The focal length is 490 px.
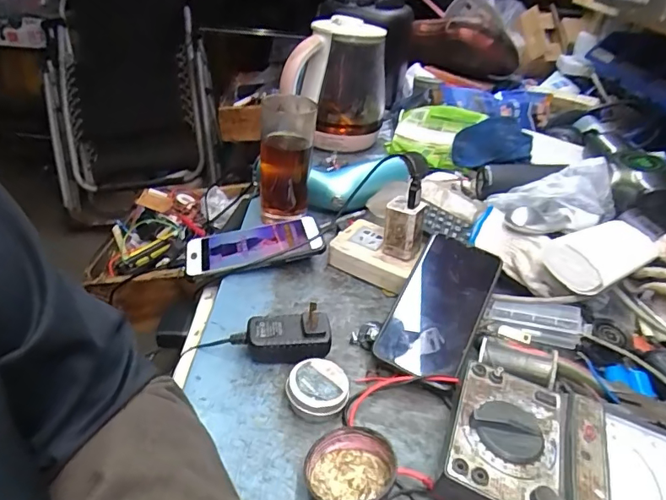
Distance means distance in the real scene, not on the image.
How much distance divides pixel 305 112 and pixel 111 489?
0.424m

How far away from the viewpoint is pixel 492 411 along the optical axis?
1.144 ft

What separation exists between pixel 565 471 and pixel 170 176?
1.925 metres

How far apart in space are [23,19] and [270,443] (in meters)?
2.096

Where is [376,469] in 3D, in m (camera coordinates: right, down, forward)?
(0.031, 0.157, 0.351)

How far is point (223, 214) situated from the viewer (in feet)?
2.804

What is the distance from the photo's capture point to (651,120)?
83.5 cm

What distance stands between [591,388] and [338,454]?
0.743 ft

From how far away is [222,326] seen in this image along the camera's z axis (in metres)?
0.467

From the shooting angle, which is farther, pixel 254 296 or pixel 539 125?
pixel 539 125

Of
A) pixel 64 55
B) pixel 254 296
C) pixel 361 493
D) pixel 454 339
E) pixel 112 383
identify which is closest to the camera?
pixel 112 383

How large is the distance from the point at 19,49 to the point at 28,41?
5.4 centimetres

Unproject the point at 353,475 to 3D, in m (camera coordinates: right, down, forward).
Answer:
(0.014, 0.159, 0.347)

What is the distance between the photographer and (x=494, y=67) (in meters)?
1.034

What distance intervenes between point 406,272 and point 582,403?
0.208m

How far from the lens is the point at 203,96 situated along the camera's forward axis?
1.773 metres

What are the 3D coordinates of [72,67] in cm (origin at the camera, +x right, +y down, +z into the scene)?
(-99.9, -70.0, 185.5)

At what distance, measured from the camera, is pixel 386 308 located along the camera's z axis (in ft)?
1.692

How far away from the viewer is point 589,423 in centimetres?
35.4

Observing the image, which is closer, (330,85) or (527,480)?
(527,480)

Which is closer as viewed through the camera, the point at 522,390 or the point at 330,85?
the point at 522,390

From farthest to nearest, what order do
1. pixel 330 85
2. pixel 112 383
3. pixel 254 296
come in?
1. pixel 330 85
2. pixel 254 296
3. pixel 112 383

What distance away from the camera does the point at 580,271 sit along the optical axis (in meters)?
0.472
